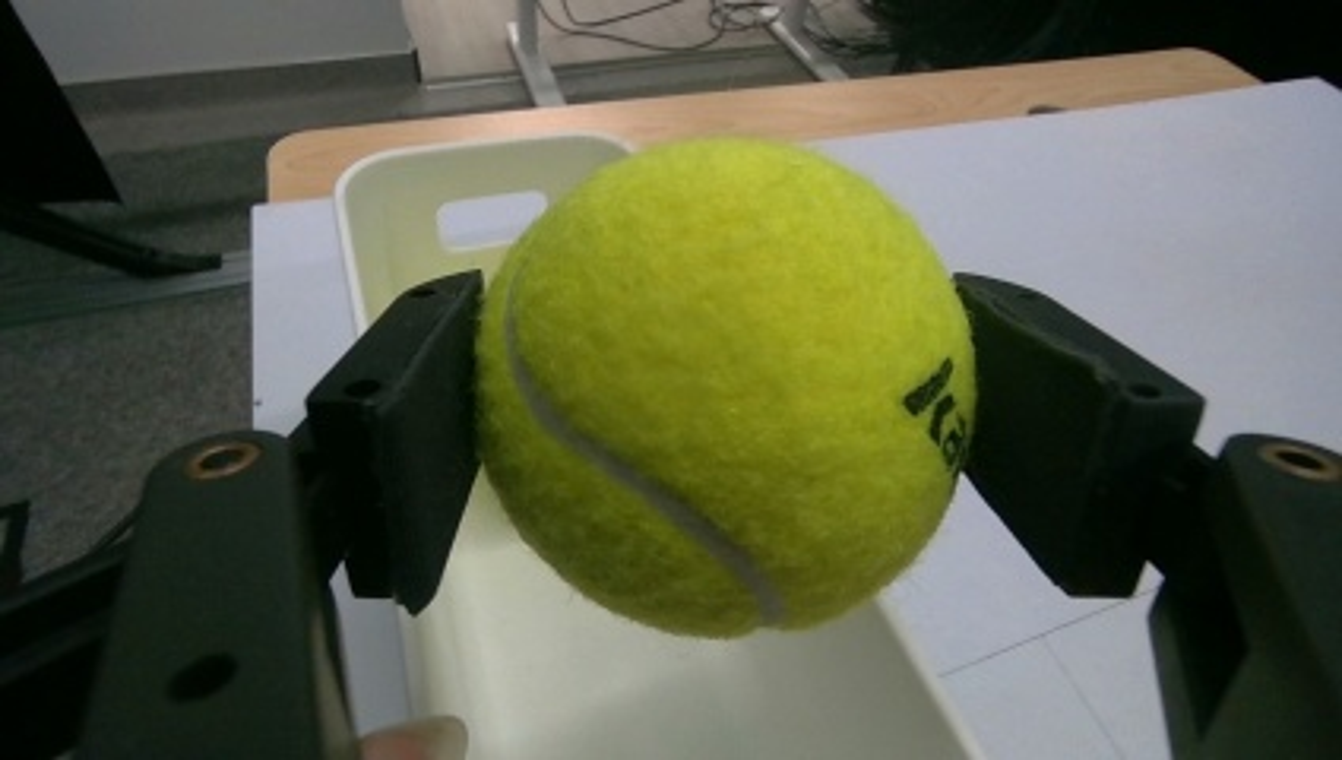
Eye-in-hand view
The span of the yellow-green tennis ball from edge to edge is 5.4 cm.
